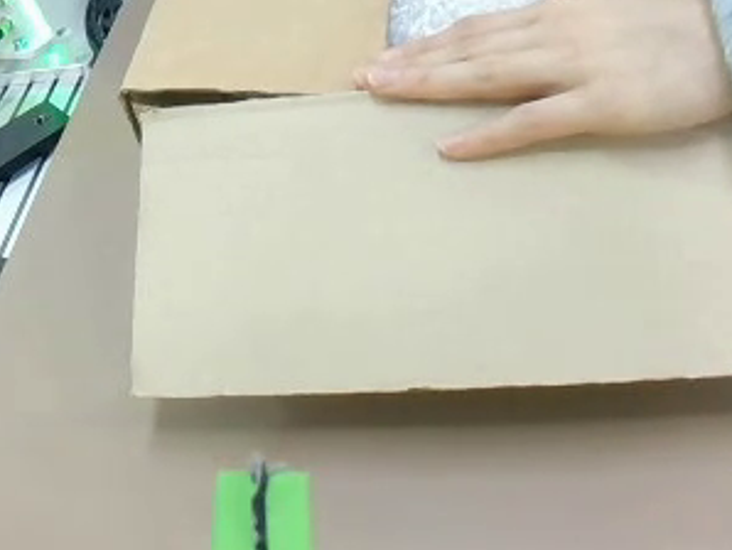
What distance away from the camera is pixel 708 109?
1.084 feet

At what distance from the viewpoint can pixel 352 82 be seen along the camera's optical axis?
376 mm

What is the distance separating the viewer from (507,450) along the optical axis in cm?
36.1

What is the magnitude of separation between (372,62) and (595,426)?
18.0cm

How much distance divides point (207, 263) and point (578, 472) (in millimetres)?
174

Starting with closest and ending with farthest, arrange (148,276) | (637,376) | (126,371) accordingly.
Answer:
(637,376) → (148,276) → (126,371)

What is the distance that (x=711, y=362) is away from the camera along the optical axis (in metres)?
0.312

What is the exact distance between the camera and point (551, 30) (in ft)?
1.138

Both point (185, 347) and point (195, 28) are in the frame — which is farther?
point (195, 28)

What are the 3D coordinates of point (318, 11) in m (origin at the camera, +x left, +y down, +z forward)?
(0.021, -0.130, 0.419)

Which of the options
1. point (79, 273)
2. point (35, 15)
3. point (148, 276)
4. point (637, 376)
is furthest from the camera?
point (35, 15)

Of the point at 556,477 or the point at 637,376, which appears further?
the point at 556,477

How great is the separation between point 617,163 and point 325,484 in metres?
0.176

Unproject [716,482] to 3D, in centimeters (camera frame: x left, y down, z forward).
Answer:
(-14.7, 8.4, 33.9)

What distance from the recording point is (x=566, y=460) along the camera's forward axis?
354mm

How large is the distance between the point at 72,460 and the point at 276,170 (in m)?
0.160

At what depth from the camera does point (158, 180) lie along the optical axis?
0.357m

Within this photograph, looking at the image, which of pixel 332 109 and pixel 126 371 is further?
pixel 126 371

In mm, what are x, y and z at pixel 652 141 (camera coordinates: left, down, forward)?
(-117, -53, 340)

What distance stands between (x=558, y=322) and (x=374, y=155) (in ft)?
0.323

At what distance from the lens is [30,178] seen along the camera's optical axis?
763mm

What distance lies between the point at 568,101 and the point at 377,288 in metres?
0.105

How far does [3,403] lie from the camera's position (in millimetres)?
399
